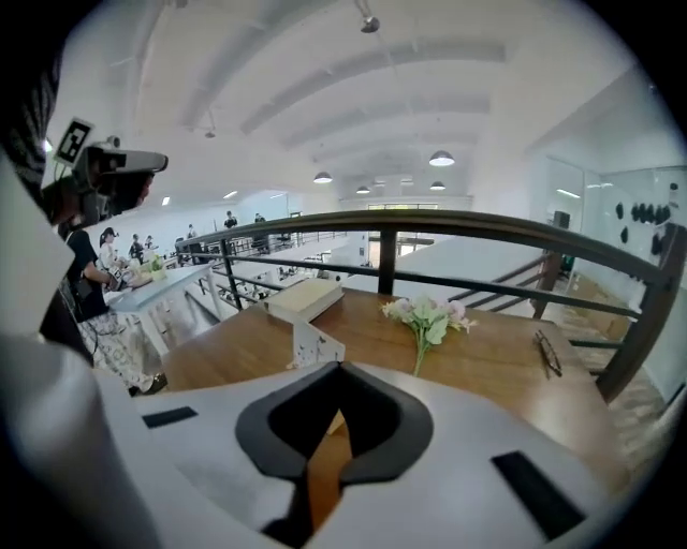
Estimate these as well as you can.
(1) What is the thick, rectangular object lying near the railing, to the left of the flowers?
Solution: A book
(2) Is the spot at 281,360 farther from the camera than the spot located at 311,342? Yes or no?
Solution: Yes.
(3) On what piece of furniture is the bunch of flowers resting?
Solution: On a wooden table
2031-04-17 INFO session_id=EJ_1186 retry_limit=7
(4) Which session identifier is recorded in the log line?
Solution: EJ_1186
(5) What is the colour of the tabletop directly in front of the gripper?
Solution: The tabletop is brown.
